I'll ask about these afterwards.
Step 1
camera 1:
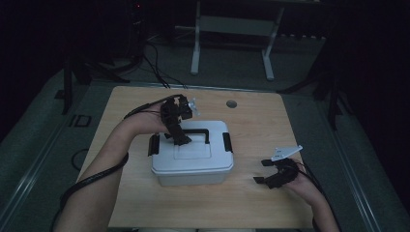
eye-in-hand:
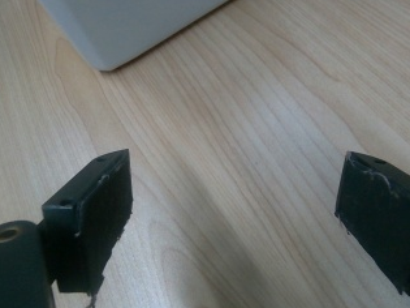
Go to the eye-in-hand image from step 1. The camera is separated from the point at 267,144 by 15.2 centimeters.
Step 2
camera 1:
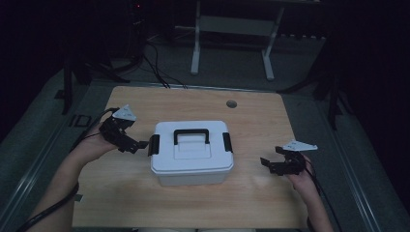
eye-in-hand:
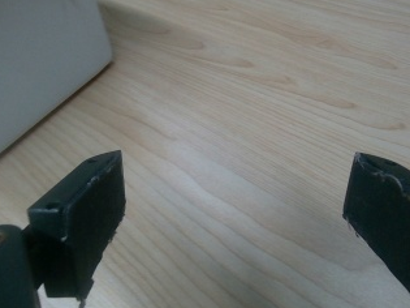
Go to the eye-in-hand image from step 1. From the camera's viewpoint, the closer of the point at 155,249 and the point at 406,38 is the point at 155,249.
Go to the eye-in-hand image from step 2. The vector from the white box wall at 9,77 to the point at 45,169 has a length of 5.9 centimeters.
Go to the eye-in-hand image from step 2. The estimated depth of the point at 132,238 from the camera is 15.4 centimeters.
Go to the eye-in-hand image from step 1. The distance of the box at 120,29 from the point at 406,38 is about 17.0 centimeters.
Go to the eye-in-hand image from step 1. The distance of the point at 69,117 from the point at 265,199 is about 12.9 centimeters.
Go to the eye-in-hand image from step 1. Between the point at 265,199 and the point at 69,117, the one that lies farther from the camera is the point at 69,117.
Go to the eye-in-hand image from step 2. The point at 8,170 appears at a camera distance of 18.6 centimeters.
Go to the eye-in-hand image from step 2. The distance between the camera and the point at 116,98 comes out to 21.9 centimeters.
